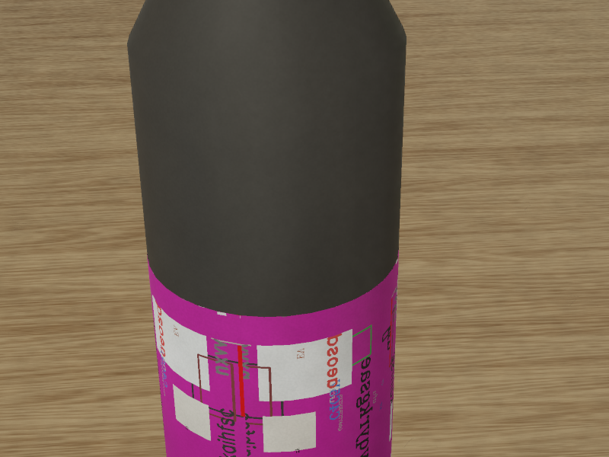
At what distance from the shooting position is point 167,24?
33.2 centimetres

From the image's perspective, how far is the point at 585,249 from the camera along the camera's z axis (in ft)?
7.550

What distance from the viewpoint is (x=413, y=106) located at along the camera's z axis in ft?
9.535

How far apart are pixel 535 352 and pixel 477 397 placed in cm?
17.1

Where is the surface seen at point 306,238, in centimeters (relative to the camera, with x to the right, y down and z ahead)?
(0.1, 0.3, 34.8)

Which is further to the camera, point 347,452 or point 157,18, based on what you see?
point 347,452

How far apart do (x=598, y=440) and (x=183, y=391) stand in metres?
1.529

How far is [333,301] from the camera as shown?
0.363 metres

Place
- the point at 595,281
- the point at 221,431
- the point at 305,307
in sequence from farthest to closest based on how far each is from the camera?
the point at 595,281
the point at 221,431
the point at 305,307

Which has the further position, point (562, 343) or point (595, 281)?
point (595, 281)

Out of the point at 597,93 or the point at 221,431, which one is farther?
the point at 597,93

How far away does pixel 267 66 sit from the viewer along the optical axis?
1.052ft

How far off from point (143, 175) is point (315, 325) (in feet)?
0.241

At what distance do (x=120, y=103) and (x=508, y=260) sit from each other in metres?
1.178

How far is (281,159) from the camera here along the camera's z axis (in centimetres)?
33.2

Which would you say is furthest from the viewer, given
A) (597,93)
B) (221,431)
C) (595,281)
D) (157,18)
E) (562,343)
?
(597,93)

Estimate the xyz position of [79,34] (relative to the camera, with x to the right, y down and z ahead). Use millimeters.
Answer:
(-669, -576, 3368)

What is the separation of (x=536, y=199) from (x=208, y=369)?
217.5 centimetres

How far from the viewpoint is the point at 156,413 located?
187.6 centimetres

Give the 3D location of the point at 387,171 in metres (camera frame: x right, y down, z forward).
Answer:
(0.026, -0.018, 0.357)

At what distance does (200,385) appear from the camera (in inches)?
15.12

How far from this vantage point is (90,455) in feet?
5.872

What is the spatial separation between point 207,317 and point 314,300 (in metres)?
0.036
